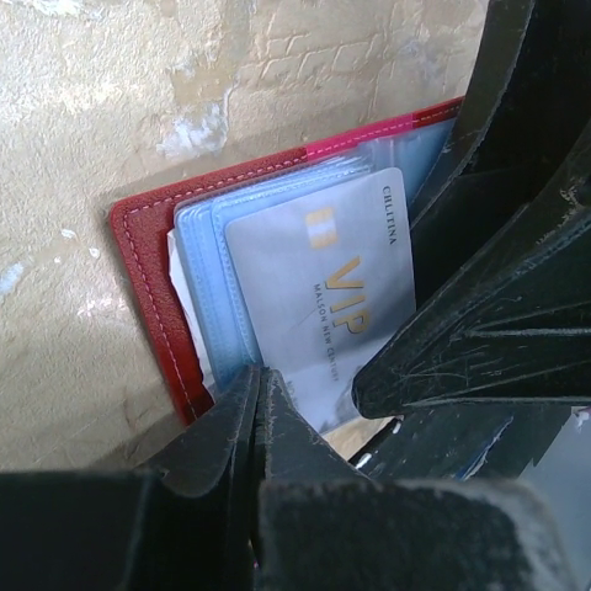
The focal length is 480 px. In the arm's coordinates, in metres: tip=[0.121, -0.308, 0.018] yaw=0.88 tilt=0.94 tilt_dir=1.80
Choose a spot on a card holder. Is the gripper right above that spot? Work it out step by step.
Card holder: at (139, 218)
Where the gripper would land: (244, 372)
Offset right in the picture ≈ -0.035 m
Offset up in the picture ≈ 0.048 m
Picture right, in the arm's axes = (cos(yaw), sin(yaw)) = (cos(0.88), sin(0.88)) = (0.637, 0.771)
Picture up, in the arm's axes = (-sin(yaw), cos(yaw)) = (-0.771, 0.637)
Move = offset right * picture right + offset up * picture up = -0.035 * (0.637, 0.771) + 0.048 * (-0.771, 0.637) = (-0.059, 0.004) m
Goal = tip + move = (0.121, -0.308) + (-0.059, 0.004) = (0.062, -0.304) m
Distance to move = sqrt((-0.059)^2 + 0.004^2) = 0.059 m
Lined up (within 0.02 m)? 0.059 >= 0.02, so no
